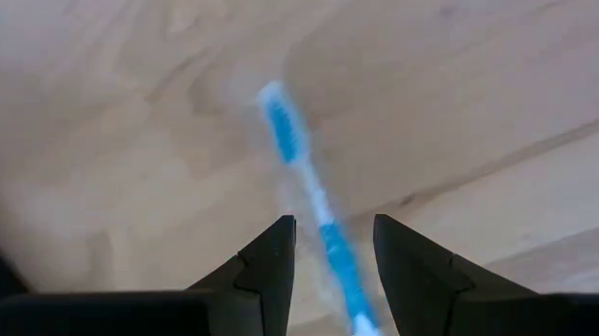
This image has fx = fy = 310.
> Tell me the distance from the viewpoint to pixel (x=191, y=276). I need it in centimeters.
About 17.5 cm from the camera.
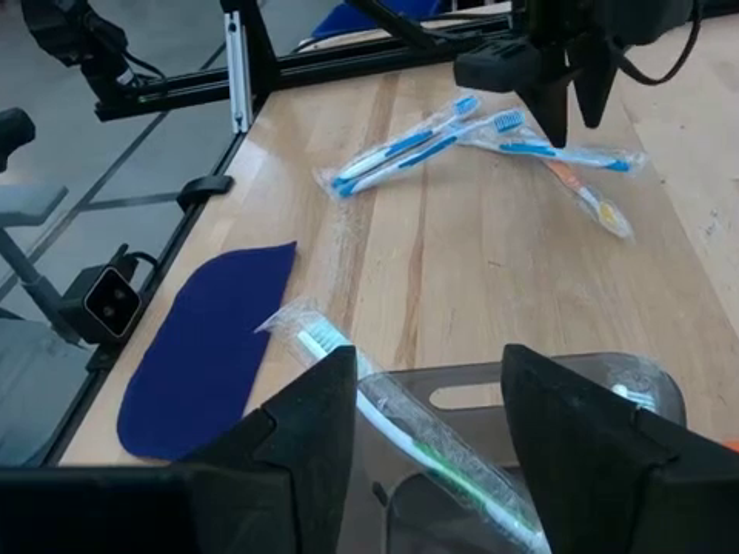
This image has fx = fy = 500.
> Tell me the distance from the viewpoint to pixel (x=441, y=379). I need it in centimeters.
About 21.8 cm from the camera.
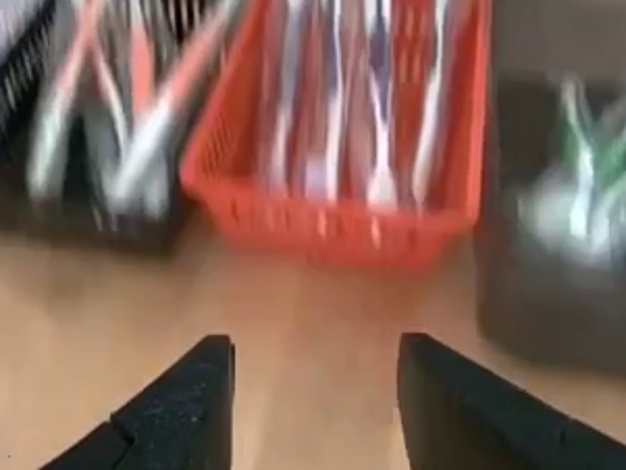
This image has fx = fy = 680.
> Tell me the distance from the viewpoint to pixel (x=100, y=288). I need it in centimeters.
About 29.1 cm from the camera.
